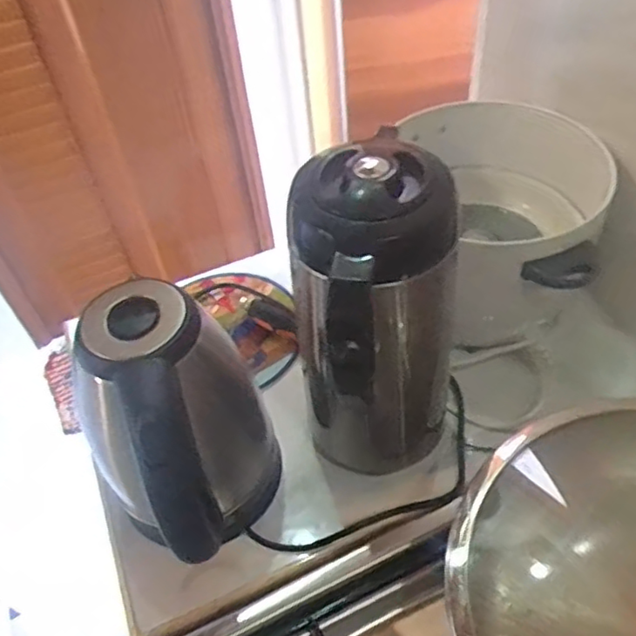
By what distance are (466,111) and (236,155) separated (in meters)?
1.128

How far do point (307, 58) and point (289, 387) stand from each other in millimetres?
1089

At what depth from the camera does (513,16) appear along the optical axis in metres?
0.707

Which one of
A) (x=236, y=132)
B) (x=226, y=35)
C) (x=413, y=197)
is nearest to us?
(x=413, y=197)

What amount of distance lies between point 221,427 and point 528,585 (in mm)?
333

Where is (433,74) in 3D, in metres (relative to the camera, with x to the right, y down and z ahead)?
(0.295, -0.623, 1.614)

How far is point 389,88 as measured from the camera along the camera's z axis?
1630mm

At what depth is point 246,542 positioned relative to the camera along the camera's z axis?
57.5 centimetres

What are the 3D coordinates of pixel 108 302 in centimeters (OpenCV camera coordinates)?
(-15.6, -1.1, 46.9)

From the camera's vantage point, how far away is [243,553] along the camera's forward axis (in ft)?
1.868

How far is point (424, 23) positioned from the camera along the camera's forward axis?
5.011 ft

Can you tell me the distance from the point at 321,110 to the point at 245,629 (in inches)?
54.90

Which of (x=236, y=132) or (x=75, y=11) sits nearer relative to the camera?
(x=75, y=11)

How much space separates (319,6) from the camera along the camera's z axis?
1447 millimetres

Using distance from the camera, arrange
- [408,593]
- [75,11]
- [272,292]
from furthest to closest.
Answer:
[75,11], [272,292], [408,593]

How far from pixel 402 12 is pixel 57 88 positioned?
808 millimetres

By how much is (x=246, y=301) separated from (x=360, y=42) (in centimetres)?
104.6

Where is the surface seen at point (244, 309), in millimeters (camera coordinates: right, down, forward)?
(-88, -10, 750)

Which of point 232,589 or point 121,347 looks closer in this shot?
point 121,347

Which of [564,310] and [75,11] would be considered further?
[75,11]

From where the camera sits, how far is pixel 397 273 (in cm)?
41.1

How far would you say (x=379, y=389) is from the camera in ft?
1.674

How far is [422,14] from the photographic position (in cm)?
151.2
